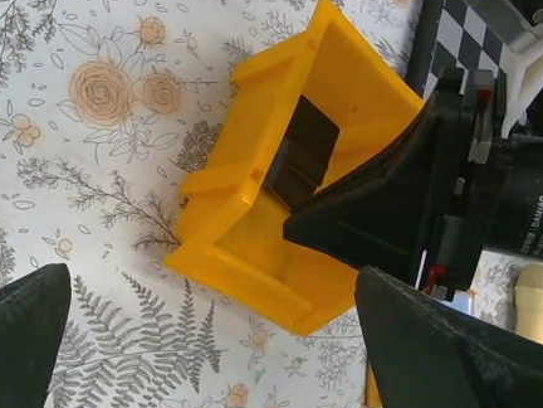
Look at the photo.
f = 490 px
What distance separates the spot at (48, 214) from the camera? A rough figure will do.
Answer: Its depth is about 26 centimeters.
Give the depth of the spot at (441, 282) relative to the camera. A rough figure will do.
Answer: The depth is 24 centimeters.
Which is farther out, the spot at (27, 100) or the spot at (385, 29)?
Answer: That would be the spot at (385, 29).
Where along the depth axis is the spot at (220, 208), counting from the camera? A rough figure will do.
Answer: Close to 27 centimeters.
